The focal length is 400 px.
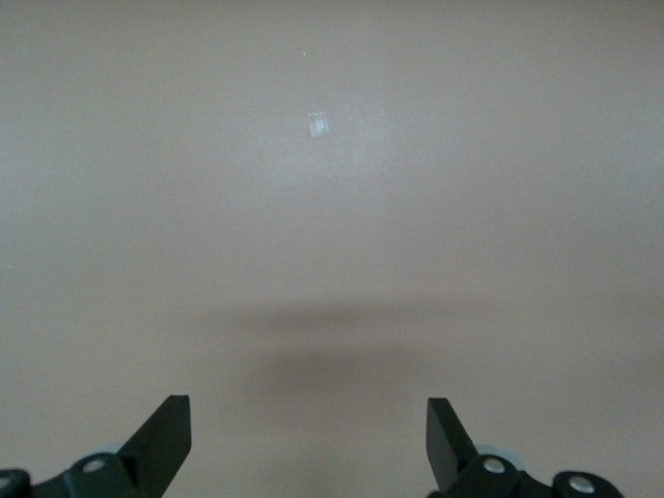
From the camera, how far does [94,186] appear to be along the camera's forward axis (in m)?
0.541

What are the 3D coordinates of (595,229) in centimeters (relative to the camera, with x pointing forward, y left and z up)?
(54.1, -35.2, 3.2)

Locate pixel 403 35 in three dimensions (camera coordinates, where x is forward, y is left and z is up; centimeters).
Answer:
(51.3, -8.7, 28.0)

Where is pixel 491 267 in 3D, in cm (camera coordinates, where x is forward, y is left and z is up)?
(54.9, -21.3, -1.9)

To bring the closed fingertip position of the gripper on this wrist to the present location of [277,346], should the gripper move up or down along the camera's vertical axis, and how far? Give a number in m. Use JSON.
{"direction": "down", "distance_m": 0.068}

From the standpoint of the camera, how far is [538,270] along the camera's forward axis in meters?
0.548

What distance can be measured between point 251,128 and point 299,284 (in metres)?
0.219

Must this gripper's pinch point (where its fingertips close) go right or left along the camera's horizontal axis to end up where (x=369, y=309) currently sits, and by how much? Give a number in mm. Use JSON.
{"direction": "right", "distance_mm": 58}

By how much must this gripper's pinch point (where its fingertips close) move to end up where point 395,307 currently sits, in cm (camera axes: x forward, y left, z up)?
(39.3, -9.4, -1.3)

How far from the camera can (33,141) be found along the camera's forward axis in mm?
535

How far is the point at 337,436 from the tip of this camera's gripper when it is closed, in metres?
0.463

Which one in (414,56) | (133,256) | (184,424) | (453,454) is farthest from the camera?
(133,256)

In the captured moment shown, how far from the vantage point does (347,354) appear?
0.566m

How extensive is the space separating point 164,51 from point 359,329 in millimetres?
451

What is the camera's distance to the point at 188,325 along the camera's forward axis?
22.16 inches

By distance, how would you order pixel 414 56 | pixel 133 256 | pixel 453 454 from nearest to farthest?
1. pixel 453 454
2. pixel 414 56
3. pixel 133 256

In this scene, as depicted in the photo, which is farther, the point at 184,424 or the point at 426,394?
the point at 426,394

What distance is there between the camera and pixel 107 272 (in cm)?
55.5

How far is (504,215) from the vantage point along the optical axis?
540 mm

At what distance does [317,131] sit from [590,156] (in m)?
0.363

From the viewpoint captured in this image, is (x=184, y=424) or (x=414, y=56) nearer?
(x=184, y=424)

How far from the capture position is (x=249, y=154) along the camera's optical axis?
1.751ft

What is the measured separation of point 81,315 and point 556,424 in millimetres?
696

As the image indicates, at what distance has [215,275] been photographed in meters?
0.554

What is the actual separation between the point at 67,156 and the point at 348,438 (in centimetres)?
55.2

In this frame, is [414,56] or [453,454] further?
[414,56]

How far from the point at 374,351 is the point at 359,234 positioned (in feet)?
0.540
